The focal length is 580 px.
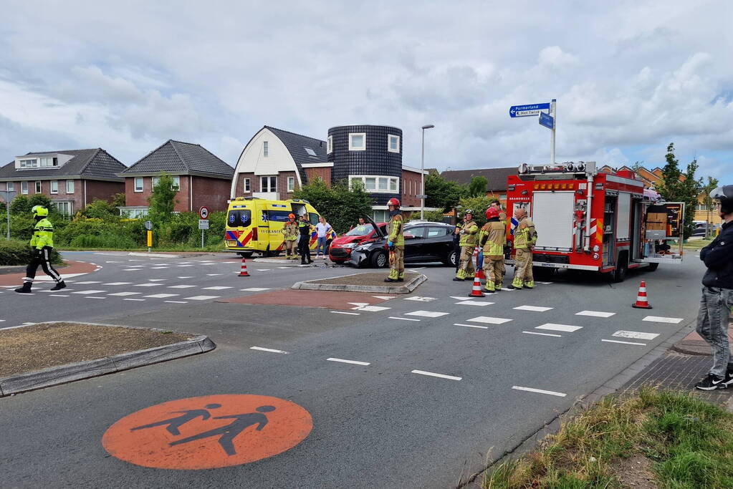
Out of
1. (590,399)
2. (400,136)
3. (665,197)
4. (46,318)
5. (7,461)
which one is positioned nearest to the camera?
(7,461)

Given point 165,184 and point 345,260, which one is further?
point 165,184

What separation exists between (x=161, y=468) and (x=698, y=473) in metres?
3.19

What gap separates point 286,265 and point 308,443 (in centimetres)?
1645

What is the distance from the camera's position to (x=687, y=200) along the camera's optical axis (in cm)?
3334

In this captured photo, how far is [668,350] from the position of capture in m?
7.01

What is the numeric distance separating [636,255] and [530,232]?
4312 millimetres

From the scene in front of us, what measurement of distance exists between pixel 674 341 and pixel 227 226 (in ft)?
63.6

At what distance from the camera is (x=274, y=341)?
7309 mm

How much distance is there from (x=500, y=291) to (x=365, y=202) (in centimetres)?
2797

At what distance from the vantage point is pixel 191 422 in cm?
439

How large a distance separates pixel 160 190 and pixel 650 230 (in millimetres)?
27344

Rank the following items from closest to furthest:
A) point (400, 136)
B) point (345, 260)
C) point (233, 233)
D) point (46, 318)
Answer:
point (46, 318) < point (345, 260) < point (233, 233) < point (400, 136)

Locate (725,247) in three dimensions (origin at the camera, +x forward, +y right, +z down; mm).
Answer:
(5055, 3121, 25)

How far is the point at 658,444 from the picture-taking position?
3.82m

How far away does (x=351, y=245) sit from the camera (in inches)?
778

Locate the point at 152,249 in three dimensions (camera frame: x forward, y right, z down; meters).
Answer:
(30.70, -11.32, 0.26)

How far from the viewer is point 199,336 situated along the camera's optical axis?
7.02m

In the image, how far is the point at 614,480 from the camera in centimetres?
334

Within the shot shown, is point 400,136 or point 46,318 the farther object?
point 400,136

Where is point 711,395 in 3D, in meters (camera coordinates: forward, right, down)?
(5.02, 2.98, 1.31)

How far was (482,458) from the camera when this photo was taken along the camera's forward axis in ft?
12.5

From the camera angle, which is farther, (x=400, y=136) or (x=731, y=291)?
(x=400, y=136)
